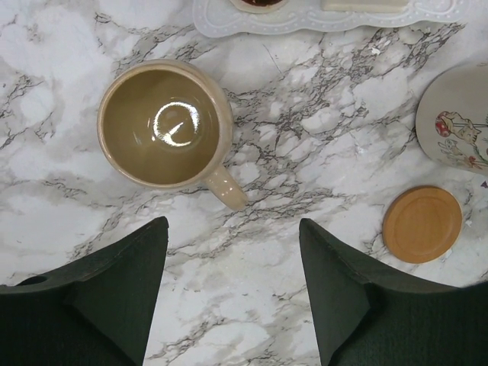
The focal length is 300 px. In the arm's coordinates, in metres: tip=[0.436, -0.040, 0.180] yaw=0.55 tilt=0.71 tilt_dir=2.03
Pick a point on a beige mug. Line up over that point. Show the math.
Beige mug: at (165, 122)
Where the gripper would land: (228, 192)
Error right in the picture ≈ -0.058 m
Error up in the picture ≈ 0.056 m
Picture right, in the arm's axes = (cos(yaw), sin(yaw)) = (cos(0.55), sin(0.55)) = (0.853, 0.523)
Picture up, in the arm's axes = (-sin(yaw), cos(yaw)) = (-0.523, 0.853)
Move = error right × picture right + error up × picture up = -0.058 × (0.853, 0.523) + 0.056 × (-0.523, 0.853) = (-0.079, 0.017) m
Target = tip + move = (0.436, -0.040) + (-0.079, 0.017) = (0.357, -0.023) m
Length of the move = √((-0.079)² + 0.017²) = 0.081 m
Lined up already (within 0.02 m)? 0.081 ≥ 0.02, so no
